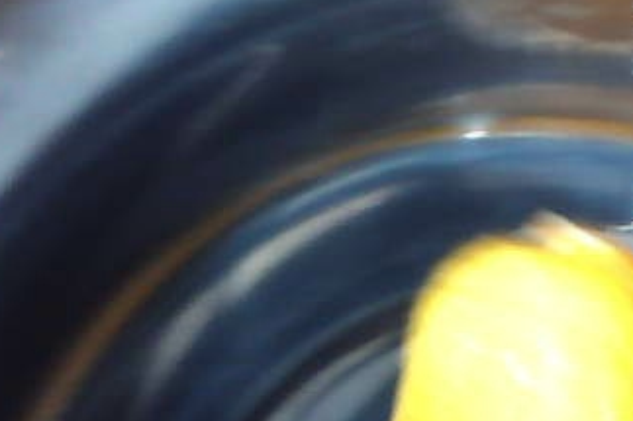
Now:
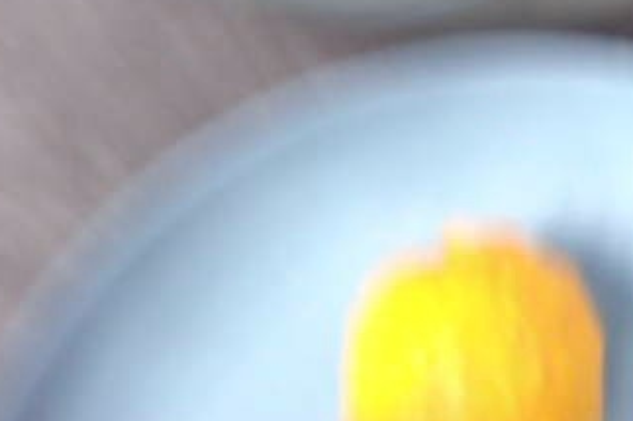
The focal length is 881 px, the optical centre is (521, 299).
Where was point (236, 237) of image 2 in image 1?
out of view
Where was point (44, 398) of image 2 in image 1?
out of view
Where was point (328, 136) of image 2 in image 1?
out of view
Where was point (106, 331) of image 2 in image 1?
out of view
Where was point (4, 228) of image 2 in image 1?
out of view
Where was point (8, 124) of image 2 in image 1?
out of view
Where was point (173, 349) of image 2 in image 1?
out of view
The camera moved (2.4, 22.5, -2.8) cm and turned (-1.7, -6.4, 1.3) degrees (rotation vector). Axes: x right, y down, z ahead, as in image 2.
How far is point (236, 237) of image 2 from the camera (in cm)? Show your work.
Same point in image 1: out of view, so can't triangulate
Depth: about 17.3 cm
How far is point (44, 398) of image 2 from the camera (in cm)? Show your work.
Same point in image 1: out of view, so can't triangulate
Depth: about 17.0 cm
